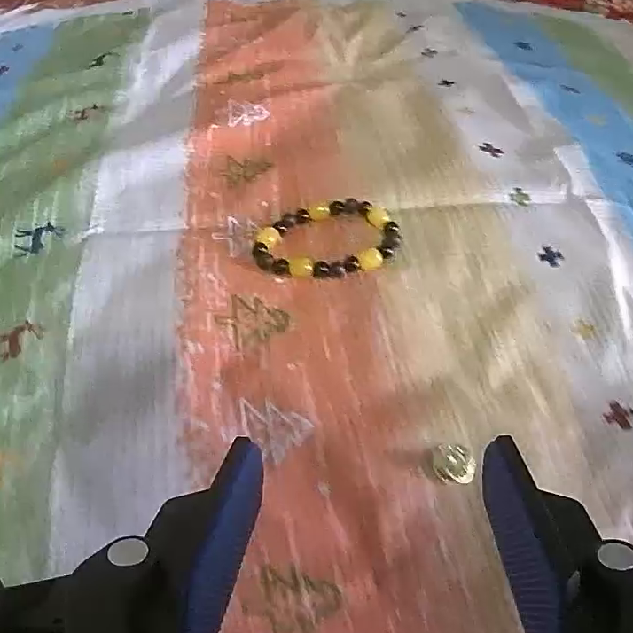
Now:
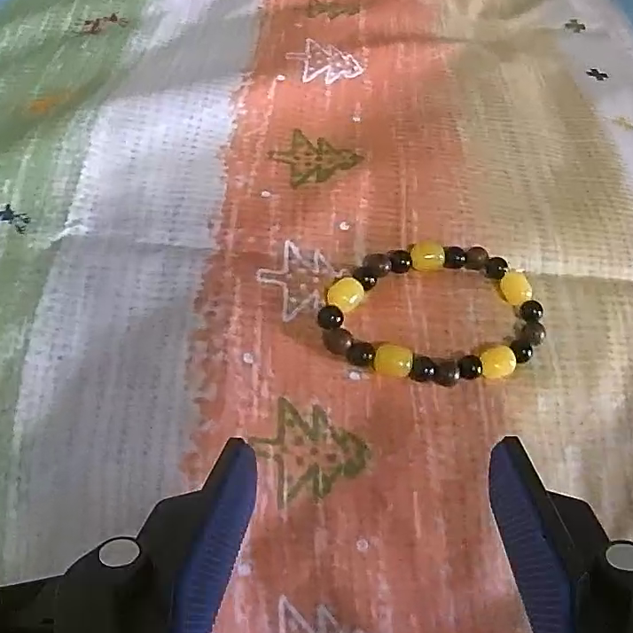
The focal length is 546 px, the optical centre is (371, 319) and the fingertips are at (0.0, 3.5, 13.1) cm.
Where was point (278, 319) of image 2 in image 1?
[228, 256]
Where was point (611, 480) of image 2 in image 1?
[466, 321]
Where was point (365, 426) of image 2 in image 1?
[287, 304]
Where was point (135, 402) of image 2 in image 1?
[144, 309]
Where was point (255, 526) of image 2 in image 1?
[222, 363]
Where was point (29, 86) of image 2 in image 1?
[46, 155]
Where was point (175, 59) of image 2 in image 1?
[143, 126]
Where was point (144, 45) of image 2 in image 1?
[121, 121]
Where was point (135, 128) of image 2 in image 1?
[125, 169]
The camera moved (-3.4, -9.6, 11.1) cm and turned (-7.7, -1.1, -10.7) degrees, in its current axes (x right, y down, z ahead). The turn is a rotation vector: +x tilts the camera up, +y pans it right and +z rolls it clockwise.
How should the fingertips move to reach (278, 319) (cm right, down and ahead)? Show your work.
In image 1: (228, 256)
Lens distortion: small
Without the rotation = (228, 256) rotated by (7.7, 1.1, 10.7) degrees = (257, 155)
Shift in y = 155 - 319 = -164 px
Pixels from centre = 155 - 319 = -164 px
Depth = (focal length * move down - pixels from centre * move ahead) / shift = (546 * (-9.6) - (-164) * 11.1) / (-164) = (-5241.6 - (-1820.4)) / (-164) = -3421.2 / (-164) = 20.9 cm
Right of the camera = (x - centre x) * depth / focal length = (278 - 371) * 20.9 / 546 = -3.6 cm
Down from the camera = (y - centre y) * depth / focal length = (319 - 319) * 20.9 / 546 = 0.0 cm
From the fingertips = (right, down, depth) - fingertips = (-3.6, 0.0, 20.9) - (0.0, 3.5, 13.1) = (-3.6, -3.5, 7.8) cm
Would the fingertips close on that exact spot? no
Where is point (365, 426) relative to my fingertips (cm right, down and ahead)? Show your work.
In image 1: (287, 304)
Lens distortion: small
Without the rotation = (287, 304) rotated by (7.7, 1.1, 10.7) degrees = (308, 216)
Shift in y = 216 - 426 = -210 px
Pixels from centre = 216 - 319 = -103 px
Depth = (focal length * move down - pixels from centre * move ahead) / shift = (546 * (-9.6) - (-103) * 11.1) / (-210) = (-5241.6 - (-1143.3)) / (-210) = -4098.3 / (-210) = 19.5 cm
Right of the camera = (x - centre x) * depth / focal length = (365 - 371) * 19.5 / 546 = -0.2 cm
Down from the camera = (y - centre y) * depth / focal length = (426 - 319) * 19.5 / 546 = 3.8 cm
From the fingertips = (right, down, depth) - fingertips = (-0.2, 3.8, 19.5) - (0.0, 3.5, 13.1) = (-0.2, 0.3, 6.4) cm
Would the fingertips close on that exact spot? no
